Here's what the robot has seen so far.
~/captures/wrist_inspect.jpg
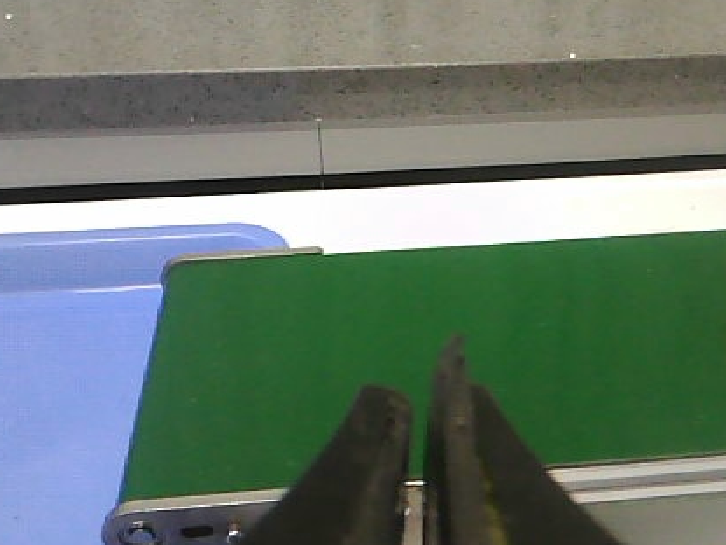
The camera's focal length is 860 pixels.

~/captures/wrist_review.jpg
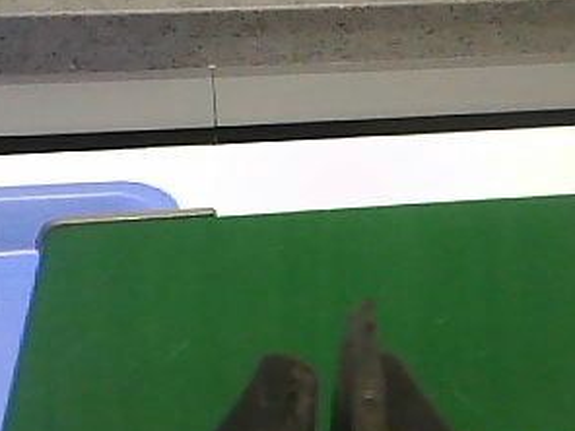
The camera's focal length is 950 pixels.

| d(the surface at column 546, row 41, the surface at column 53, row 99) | 31.6 centimeters |
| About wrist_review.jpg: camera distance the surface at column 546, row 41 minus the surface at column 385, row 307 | 20.7 centimeters |
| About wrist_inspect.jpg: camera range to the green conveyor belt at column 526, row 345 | 38.3 centimeters |
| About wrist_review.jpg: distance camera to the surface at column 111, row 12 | 57.3 centimeters |
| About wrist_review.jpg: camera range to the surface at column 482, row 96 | 62.5 centimeters |
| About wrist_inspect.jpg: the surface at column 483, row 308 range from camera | 40.5 centimeters |
